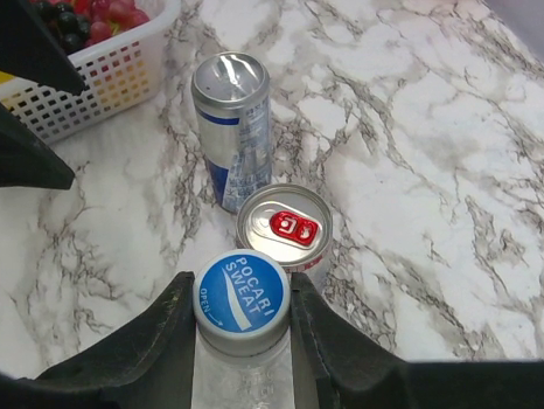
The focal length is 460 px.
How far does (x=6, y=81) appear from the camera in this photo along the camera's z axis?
352 millimetres

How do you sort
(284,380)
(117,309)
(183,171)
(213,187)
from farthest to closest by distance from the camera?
(183,171) > (213,187) > (117,309) > (284,380)

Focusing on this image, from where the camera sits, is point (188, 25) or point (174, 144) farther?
point (188, 25)

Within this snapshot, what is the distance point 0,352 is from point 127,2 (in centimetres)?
31.1

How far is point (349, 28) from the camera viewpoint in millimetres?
535

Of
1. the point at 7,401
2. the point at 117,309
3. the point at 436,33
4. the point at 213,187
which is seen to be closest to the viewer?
the point at 7,401

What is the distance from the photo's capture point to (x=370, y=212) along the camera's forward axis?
0.401m

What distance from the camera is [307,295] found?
0.397 ft

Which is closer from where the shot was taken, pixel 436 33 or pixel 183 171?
pixel 183 171

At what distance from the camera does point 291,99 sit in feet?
1.559

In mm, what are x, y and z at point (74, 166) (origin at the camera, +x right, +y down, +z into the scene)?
(-188, -36, 432)

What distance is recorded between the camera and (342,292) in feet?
1.183

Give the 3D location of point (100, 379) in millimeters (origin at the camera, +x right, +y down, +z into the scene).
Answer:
(-27, 27, 69)

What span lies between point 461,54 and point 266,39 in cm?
21.5

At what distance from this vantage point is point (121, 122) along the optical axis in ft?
1.514

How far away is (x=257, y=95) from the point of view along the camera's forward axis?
295 mm

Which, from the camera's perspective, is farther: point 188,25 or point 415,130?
point 188,25

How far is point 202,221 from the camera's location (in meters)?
0.398

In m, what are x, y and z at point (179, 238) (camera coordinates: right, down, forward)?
(-0.079, 0.029, 0.389)

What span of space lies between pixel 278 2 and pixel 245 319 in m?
0.517

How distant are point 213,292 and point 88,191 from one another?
0.328 meters

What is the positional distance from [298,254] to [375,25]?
0.396 metres

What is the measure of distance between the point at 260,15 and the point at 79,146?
0.262 m
